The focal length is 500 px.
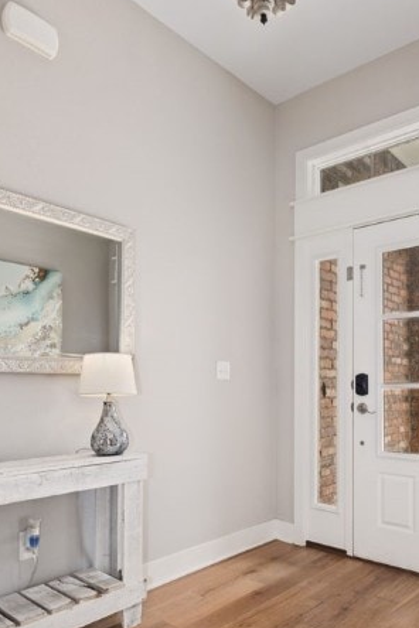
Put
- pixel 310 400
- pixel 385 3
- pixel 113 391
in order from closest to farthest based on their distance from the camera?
pixel 113 391 < pixel 385 3 < pixel 310 400

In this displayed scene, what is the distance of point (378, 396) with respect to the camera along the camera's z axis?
120 inches

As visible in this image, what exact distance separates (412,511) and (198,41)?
10.4ft

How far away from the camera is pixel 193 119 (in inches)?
130

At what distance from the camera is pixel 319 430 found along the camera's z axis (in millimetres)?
3398

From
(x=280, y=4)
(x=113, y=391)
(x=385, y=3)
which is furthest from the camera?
(x=385, y=3)

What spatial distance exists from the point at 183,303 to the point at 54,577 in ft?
5.26

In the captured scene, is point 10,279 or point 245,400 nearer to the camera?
point 10,279

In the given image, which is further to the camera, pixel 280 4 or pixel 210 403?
pixel 210 403

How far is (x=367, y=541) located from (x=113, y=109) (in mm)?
2944

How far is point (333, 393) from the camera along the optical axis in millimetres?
3346

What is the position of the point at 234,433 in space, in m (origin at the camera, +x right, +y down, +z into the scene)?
(0.18, 0.81, 3.36)

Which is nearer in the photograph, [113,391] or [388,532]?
[113,391]

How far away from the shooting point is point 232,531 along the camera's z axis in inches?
128

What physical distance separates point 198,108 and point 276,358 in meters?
1.78

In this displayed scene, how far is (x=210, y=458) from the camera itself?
318 cm

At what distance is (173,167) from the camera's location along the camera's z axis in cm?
316

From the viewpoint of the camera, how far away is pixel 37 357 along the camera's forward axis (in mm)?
2391

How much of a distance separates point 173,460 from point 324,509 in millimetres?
1147

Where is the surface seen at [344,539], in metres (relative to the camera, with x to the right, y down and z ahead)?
(0.89, 1.48, 3.13)

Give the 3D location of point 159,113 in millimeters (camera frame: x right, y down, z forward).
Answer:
(-278, -1164, 3108)

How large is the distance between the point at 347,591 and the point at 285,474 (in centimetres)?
107

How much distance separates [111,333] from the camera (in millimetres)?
2722
